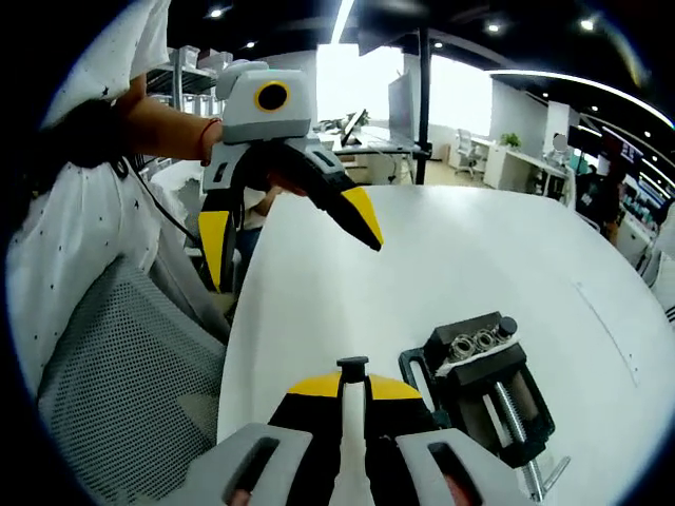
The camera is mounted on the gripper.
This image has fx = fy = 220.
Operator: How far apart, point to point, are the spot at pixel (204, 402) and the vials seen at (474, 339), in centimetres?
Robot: ~27.2 cm
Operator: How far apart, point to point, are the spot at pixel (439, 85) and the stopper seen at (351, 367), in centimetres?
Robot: ~491.9 cm
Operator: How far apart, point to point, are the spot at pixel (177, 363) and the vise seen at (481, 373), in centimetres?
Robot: ~27.6 cm
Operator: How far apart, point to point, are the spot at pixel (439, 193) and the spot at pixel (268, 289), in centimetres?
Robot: ~51.0 cm
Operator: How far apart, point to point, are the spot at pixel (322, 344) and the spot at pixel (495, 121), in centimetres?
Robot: ~557.5 cm
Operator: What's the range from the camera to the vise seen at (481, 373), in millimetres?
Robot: ~142 mm
